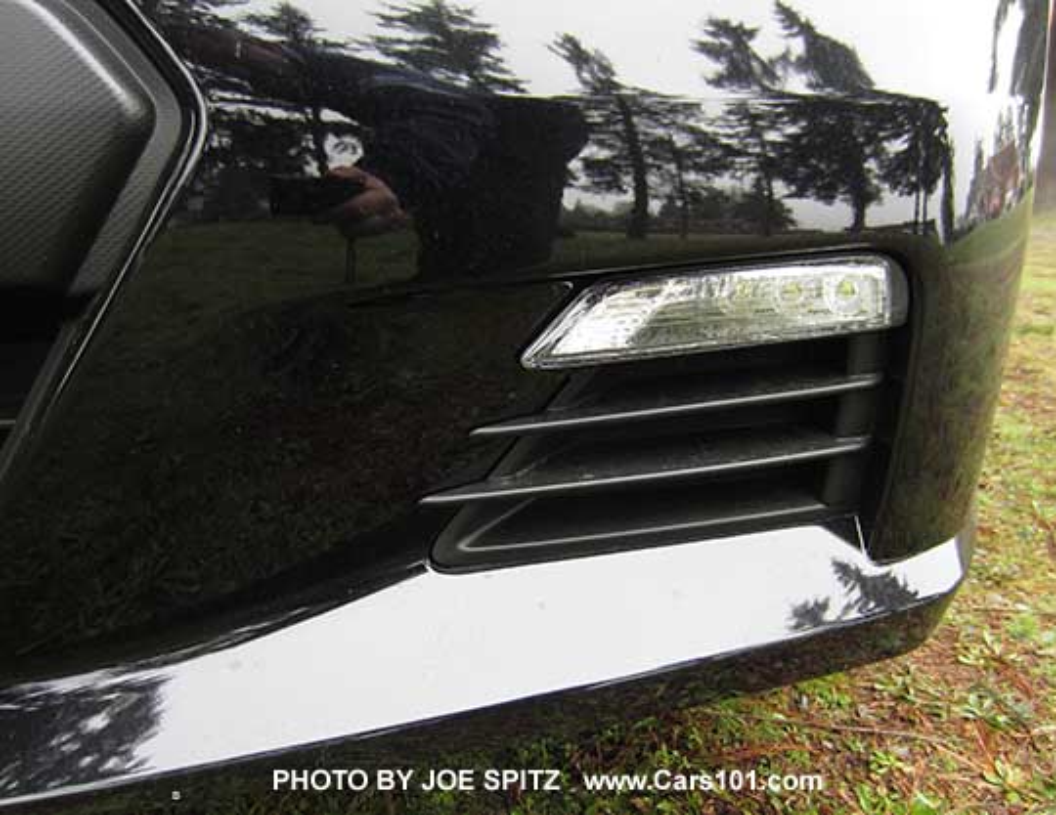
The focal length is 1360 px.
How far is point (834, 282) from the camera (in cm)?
71.6
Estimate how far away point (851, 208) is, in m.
0.695
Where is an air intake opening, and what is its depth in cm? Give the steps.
Pixel: (681, 452)
Edge pixels: (423, 503), (896, 393)
Size in the image = √((896 − 423)² + (503 − 393)²) = 486 px
Physical size ≈ 27.0 cm
Depth = focal length × physical size ÷ size in the image = 1360 × 27.0 ÷ 486 = 75.6 cm
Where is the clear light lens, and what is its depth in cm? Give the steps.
Pixel: (722, 311)
Edge pixels: (527, 350), (906, 288)
Size in the image = √((906 − 527)² + (350 − 288)²) = 384 px
Physical size ≈ 20.2 cm
Depth = focal length × physical size ÷ size in the image = 1360 × 20.2 ÷ 384 = 71.5 cm
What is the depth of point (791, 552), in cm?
76.3
